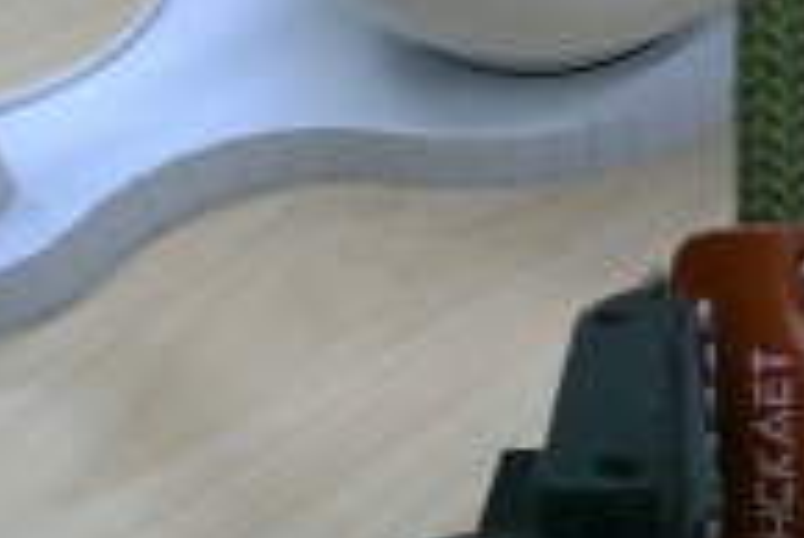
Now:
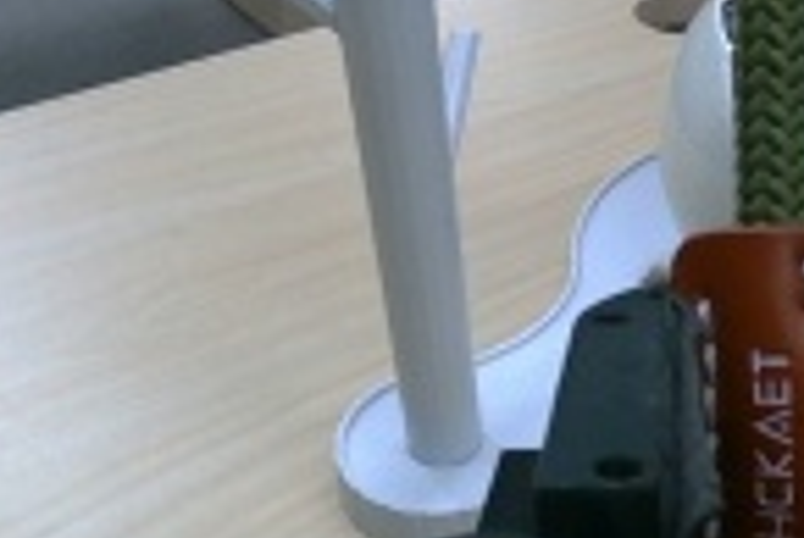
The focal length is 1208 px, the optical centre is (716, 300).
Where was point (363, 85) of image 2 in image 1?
out of view
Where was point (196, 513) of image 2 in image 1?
out of view
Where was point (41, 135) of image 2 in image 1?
out of view
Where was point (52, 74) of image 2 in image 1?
out of view
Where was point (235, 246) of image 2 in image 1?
out of view
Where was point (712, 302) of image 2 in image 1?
on the gripper
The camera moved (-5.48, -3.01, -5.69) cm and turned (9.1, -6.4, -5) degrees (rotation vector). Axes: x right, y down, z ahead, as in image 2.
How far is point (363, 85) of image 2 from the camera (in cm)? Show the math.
Same point in image 1: out of view, so can't triangulate
Depth by eye ≈ 24.8 cm
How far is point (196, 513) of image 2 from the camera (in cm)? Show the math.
Same point in image 1: out of view, so can't triangulate
Depth by eye ≈ 31.4 cm
